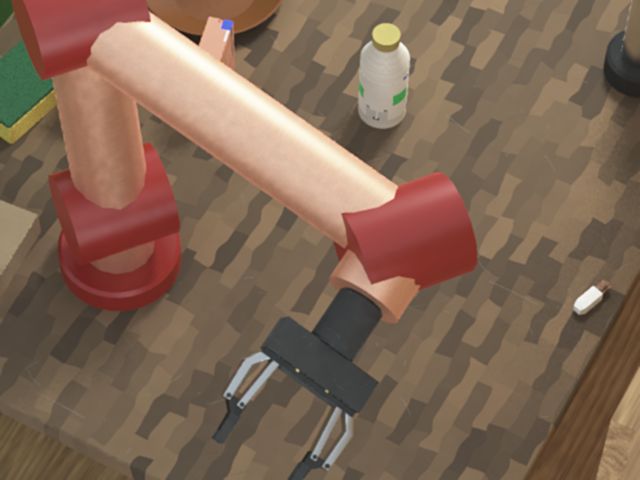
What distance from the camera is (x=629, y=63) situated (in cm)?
250.8

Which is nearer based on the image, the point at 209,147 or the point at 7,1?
the point at 209,147

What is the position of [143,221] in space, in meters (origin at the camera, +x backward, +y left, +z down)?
(-2.273, 0.180, -0.019)

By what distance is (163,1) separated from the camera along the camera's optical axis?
2.58 m

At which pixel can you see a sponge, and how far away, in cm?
[22, 94], 247.6 cm

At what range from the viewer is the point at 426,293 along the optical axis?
238.3cm

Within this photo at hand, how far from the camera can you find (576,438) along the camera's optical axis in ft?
10.42

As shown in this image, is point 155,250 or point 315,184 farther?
point 155,250

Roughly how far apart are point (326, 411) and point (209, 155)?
0.35 meters

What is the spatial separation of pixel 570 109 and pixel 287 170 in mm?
557

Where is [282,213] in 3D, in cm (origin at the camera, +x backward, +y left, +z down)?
(-243.7, 4.1, -2.9)

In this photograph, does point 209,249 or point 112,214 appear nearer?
point 112,214

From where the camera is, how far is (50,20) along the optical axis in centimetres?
204.9

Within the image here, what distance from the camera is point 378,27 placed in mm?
2408

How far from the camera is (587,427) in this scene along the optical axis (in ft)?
10.45

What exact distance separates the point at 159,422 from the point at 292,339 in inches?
11.72

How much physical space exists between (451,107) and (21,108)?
1.580 ft

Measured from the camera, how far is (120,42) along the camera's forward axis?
6.782 ft
